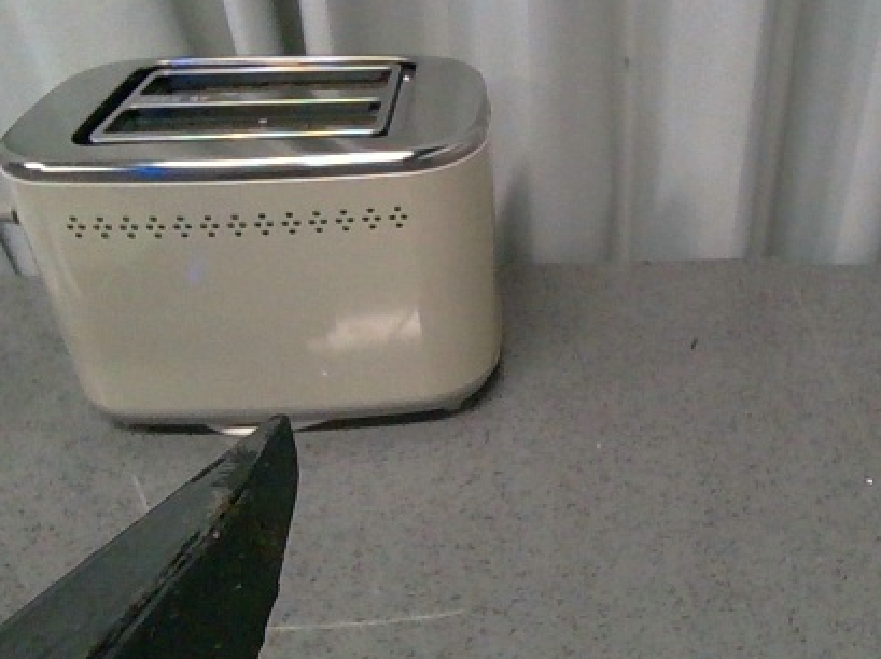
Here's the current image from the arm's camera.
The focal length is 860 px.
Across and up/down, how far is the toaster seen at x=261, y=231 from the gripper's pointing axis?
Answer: left by 16.1 cm and down by 14.0 cm
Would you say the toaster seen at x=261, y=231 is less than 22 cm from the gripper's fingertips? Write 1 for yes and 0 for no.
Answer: 0
